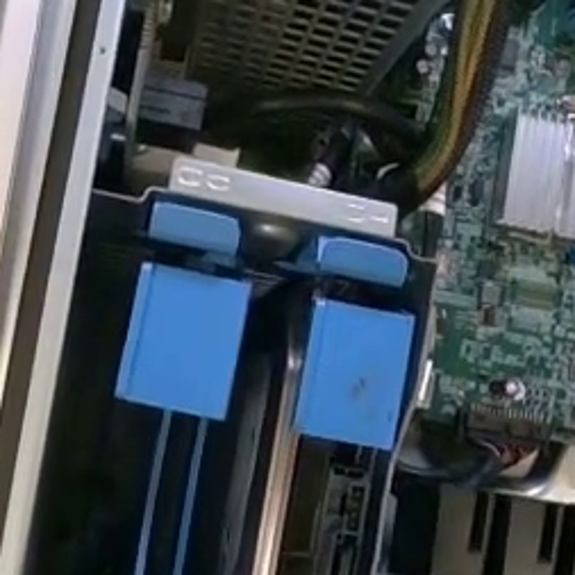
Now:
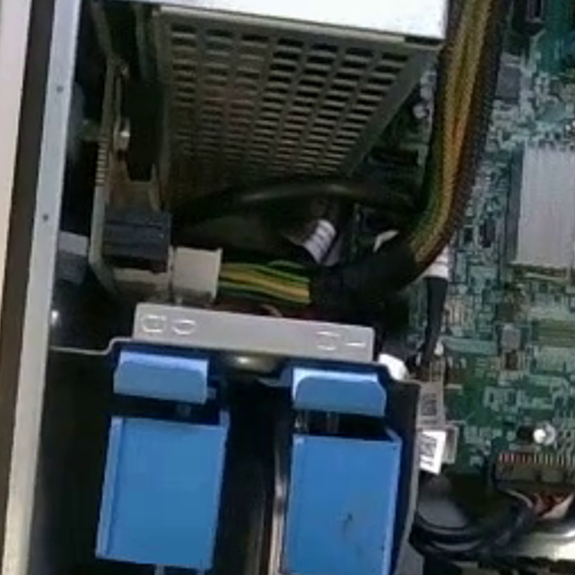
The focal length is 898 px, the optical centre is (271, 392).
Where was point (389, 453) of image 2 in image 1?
[403, 326]
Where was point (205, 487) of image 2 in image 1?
[226, 339]
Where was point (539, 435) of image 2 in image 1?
[511, 389]
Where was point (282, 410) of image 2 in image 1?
[296, 294]
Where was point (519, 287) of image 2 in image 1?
[502, 246]
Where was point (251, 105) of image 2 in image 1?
[284, 6]
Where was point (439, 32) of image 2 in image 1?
out of view
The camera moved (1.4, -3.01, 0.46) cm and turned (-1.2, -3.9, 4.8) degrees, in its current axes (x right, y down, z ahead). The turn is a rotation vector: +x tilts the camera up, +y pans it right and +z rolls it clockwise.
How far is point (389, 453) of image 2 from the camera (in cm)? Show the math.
Same point in image 1: (403, 326)
Lens distortion: small
Corrected for the turn = (403, 326) rotated by (1.2, 3.9, -4.8) degrees = (460, 293)
Shift in y = 293 - 453 = -160 px
Pixels from centre = 293 - 392 = -99 px
Depth = (focal length * move down - pixels from centre * move ahead) / shift = (898 * (-3.01) - (-99) * 0.46) / (-160) = (-2702.98 - (-45.54)) / (-160) = -2657.44 / (-160) = 16.6 cm
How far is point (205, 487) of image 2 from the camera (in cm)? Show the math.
Same point in image 1: (226, 339)
Lens distortion: small
Corrected for the turn = (226, 339) rotated by (1.2, 3.9, -4.8) degrees = (282, 322)
Shift in y = 322 - 487 = -165 px
Pixels from centre = 322 - 392 = -70 px
Depth = (focal length * move down - pixels from centre * move ahead) / shift = (898 * (-3.01) - (-70) * 0.46) / (-165) = (-2702.98 - (-32.2)) / (-165) = -2670.78 / (-165) = 16.2 cm
